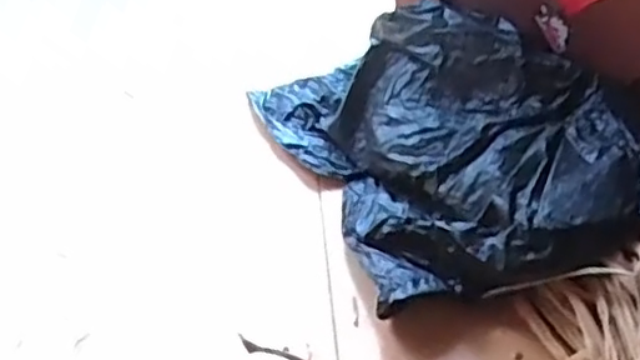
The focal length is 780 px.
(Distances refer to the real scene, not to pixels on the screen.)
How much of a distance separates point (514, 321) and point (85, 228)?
0.62m

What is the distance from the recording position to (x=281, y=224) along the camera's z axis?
1114 millimetres

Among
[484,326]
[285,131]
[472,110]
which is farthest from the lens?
[285,131]

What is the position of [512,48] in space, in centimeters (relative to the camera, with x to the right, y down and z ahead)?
(24.9, -17.1, 102.3)

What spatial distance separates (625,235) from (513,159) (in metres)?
0.16

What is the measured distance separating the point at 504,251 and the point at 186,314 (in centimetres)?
41.5

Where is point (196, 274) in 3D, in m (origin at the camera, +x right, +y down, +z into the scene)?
(-0.171, 0.130, 1.069)

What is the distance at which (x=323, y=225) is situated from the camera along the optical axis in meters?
1.09

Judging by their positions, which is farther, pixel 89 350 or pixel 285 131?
pixel 285 131

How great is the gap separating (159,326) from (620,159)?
0.60 metres

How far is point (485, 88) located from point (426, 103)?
0.287 feet

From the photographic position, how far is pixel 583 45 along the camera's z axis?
103.0cm

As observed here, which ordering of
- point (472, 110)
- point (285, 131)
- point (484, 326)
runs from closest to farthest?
1. point (484, 326)
2. point (472, 110)
3. point (285, 131)

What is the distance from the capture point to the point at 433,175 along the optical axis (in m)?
1.03

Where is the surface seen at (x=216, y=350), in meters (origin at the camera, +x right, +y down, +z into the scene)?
(-0.127, 0.209, 0.948)

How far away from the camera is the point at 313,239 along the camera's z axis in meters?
1.08

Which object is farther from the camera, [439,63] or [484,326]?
[439,63]

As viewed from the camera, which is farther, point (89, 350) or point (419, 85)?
point (419, 85)

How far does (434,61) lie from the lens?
42.63 inches

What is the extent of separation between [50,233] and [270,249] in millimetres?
331

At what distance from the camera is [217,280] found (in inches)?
41.25

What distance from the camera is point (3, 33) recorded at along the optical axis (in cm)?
162.7

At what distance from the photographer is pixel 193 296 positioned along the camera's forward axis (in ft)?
3.40
